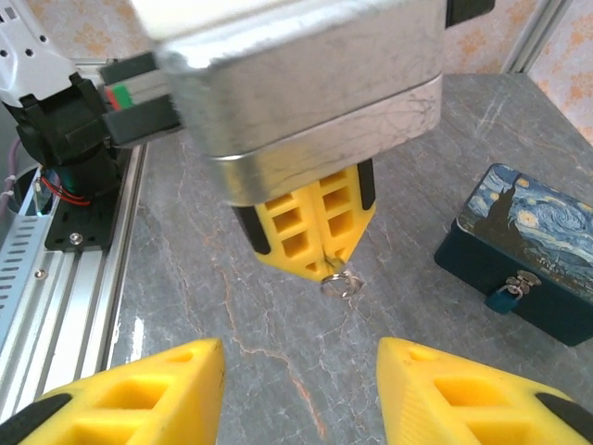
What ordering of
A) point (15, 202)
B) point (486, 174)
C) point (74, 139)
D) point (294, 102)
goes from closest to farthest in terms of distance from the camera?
1. point (294, 102)
2. point (74, 139)
3. point (486, 174)
4. point (15, 202)

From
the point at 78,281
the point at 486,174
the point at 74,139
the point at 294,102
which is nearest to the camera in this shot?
the point at 294,102

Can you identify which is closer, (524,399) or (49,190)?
(524,399)

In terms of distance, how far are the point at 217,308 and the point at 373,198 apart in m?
0.28

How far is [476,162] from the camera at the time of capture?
1.790 feet

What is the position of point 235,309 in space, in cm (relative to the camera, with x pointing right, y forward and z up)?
(-6.8, 38.1, -9.4)

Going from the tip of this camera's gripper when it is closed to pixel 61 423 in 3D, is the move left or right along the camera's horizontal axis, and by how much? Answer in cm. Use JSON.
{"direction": "left", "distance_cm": 3.9}

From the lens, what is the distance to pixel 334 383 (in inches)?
13.43

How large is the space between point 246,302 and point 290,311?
4.7cm

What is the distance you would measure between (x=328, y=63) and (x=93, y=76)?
0.70m

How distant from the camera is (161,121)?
0.10 meters

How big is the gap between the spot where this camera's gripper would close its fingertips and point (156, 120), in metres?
0.07

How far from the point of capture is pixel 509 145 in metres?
0.58

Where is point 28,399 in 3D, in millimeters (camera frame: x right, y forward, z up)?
(-240, 316, -158)

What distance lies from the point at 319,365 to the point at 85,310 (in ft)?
0.80

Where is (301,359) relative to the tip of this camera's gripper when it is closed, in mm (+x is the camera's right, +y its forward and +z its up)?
(1, 260, -101)

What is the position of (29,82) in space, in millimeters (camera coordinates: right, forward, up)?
(-242, 320, 123)

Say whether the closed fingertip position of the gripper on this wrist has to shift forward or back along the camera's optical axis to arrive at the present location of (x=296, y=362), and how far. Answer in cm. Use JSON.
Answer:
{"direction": "forward", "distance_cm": 25.8}

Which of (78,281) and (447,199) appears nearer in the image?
(78,281)

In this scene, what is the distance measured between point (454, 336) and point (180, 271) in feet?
1.00

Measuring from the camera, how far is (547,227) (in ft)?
1.24

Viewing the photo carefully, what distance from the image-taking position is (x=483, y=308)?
0.40m

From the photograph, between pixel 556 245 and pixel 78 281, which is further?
pixel 78 281

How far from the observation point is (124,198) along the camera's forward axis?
0.46 m

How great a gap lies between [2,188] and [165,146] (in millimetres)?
209

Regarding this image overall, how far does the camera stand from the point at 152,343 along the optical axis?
35.3 cm

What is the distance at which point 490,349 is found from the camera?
0.37 metres
